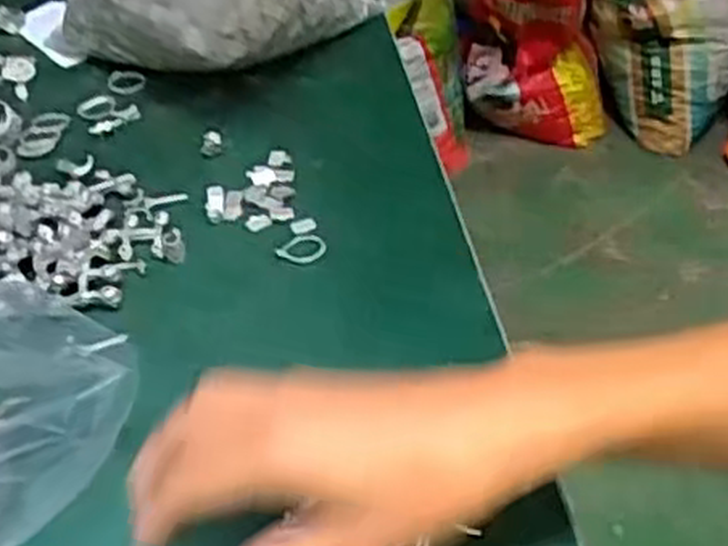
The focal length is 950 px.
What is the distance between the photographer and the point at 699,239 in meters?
1.55

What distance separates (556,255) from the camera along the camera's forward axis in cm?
155.1

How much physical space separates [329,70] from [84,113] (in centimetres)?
14.3

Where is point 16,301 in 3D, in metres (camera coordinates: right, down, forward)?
(-0.154, 0.014, 0.466)

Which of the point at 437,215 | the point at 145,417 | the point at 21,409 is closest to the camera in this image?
the point at 21,409

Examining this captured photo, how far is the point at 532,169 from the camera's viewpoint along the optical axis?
65.71 inches

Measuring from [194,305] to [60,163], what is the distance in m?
0.14

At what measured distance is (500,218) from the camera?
159.2 cm

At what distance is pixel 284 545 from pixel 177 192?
27.1cm

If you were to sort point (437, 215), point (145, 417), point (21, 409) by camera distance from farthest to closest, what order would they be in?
point (437, 215), point (145, 417), point (21, 409)

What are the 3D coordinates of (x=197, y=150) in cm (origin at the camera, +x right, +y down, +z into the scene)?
(-8.8, -6.7, 54.8)

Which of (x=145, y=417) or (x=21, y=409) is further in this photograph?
(x=145, y=417)

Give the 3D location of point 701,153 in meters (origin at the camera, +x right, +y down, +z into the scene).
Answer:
(0.650, -0.231, 1.748)

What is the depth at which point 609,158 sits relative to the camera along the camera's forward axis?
1703mm

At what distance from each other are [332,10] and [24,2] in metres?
0.21

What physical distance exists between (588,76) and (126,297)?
1429 mm

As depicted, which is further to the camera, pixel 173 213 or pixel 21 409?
pixel 173 213

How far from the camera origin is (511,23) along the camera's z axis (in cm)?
159.5

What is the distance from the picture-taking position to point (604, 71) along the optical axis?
5.679 ft

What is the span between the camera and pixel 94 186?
528mm

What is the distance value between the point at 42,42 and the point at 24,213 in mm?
188

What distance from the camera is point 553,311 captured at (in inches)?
56.81
